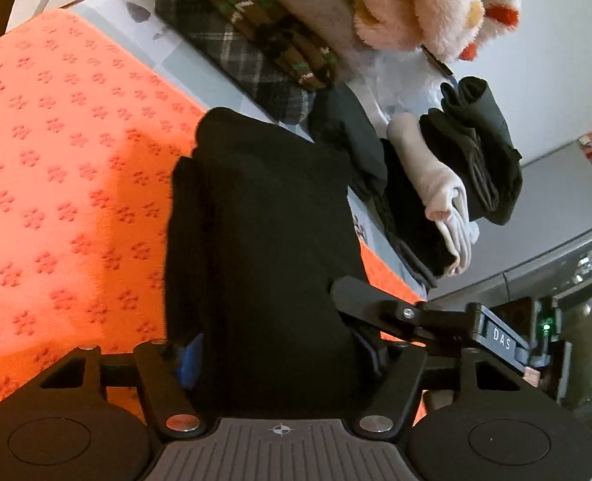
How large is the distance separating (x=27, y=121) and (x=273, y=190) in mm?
141

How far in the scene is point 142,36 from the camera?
22.9 cm

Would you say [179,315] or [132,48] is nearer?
[179,315]

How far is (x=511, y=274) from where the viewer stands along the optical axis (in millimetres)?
1222

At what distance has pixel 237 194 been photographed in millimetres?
155

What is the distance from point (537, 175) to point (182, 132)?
5.555 feet

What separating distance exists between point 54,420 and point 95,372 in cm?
2.4

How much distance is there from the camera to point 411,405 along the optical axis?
0.219ft

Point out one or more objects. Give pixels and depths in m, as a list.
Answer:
- folded black garment [259,225]: 0.151 m
- orange mat [23,172]: 0.113 m

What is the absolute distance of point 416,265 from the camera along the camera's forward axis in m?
0.65

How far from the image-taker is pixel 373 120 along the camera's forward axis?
76.1cm

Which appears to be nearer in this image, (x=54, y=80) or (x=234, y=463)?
(x=234, y=463)

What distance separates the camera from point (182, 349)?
0.10 metres

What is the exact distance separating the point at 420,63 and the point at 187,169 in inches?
31.63

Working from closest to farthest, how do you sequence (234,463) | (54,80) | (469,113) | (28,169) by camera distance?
(234,463) < (28,169) < (54,80) < (469,113)

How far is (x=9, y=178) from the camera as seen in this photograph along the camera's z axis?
0.347 ft

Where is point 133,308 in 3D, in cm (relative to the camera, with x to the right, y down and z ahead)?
(-7.9, 3.3, 14.4)

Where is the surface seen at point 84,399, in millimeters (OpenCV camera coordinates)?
(-49, 37, 59)
